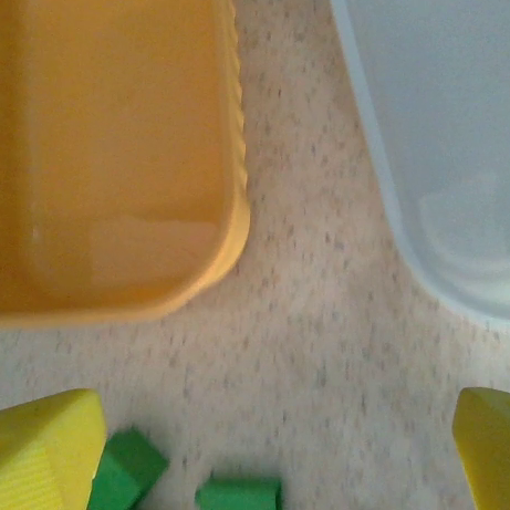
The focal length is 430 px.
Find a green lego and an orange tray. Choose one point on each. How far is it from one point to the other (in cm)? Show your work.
Green lego: pixel (221, 493), depth ~ 20.9 cm
Orange tray: pixel (82, 178), depth ~ 25.4 cm
Difference in the image plane ~ 18.3 cm
Depth difference = 25.4 - 20.9 = 4.5 cm
Straight-line distance = sqrt(difference in the image plane**2 + depth difference**2) = sqrt(18.3**2 + 4.5**2) = 18.8 cm
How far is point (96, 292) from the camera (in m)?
0.247
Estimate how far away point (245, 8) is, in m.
0.244
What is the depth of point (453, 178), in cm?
21.2
